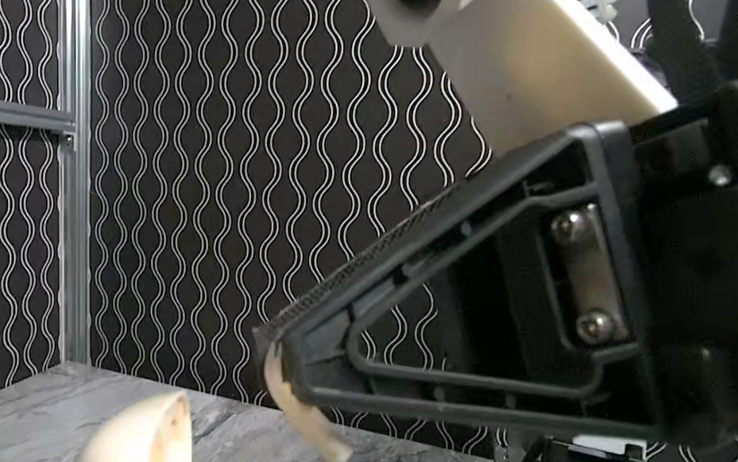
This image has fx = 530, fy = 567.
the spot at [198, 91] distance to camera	0.833 m
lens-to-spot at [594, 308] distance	0.130 m
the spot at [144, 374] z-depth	0.900 m
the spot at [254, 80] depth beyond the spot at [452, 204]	0.678 m
